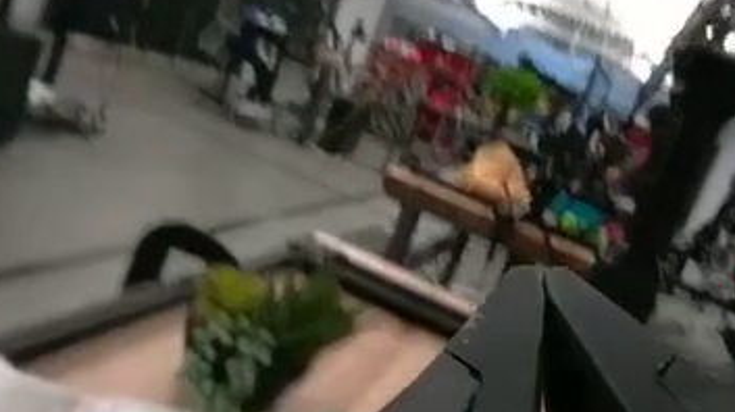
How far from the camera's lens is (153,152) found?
455.6 cm

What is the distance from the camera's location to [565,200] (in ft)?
7.143

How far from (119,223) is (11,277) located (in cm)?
78.9

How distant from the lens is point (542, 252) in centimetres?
174.5

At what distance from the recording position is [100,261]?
282.1 centimetres

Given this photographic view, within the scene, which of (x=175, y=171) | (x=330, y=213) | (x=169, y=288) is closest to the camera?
(x=169, y=288)

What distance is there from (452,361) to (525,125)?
7.887ft

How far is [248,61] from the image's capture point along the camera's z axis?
18.219 ft

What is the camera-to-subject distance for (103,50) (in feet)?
17.316

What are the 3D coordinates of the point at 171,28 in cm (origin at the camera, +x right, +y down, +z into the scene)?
(-147.6, -138.1, 551.1)

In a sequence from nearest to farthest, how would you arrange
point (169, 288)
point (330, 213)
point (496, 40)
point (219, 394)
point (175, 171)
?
point (219, 394)
point (169, 288)
point (175, 171)
point (330, 213)
point (496, 40)

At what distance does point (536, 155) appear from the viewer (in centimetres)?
223.0

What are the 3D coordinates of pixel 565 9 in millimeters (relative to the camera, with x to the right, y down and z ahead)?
(1464, -1462, 4794)

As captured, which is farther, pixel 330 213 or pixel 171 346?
pixel 330 213

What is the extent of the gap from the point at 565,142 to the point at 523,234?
0.491 m

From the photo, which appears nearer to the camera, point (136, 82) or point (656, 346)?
point (656, 346)

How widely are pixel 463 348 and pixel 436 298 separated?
813mm

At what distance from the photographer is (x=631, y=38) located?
468.6 cm

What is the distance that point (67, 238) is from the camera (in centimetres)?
291.3

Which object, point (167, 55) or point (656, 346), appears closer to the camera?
point (656, 346)

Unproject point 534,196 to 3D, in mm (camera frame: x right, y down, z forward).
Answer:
(534, -29, 2103)

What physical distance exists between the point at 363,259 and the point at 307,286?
0.433 meters

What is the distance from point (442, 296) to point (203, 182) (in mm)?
3625
